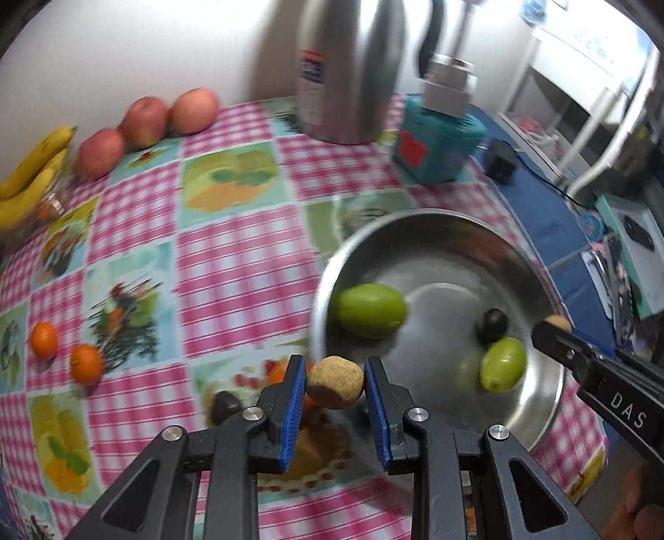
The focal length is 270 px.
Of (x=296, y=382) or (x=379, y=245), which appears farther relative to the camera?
(x=379, y=245)

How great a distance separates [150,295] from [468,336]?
28.6 cm

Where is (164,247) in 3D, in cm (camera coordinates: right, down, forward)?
(-16.3, -2.5, 22.6)

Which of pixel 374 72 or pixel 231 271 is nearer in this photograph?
pixel 231 271

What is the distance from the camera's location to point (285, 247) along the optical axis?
0.773 ft

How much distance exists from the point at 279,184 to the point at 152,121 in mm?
231

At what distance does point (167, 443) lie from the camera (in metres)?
0.06

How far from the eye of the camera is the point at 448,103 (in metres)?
0.21

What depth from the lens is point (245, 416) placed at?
74mm

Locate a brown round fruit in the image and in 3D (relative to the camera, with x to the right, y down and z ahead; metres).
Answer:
(335, 381), at (0.001, 0.047, 0.108)

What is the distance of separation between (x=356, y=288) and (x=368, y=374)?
0.09m

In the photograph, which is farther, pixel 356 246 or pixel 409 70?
pixel 409 70

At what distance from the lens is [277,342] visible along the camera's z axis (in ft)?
0.64

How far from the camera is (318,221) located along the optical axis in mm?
253

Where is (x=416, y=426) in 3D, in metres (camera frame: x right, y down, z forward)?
(0.026, 0.047, 0.069)

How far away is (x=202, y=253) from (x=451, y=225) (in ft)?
0.76

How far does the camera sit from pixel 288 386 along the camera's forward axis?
0.09 m

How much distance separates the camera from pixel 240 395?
0.570 feet
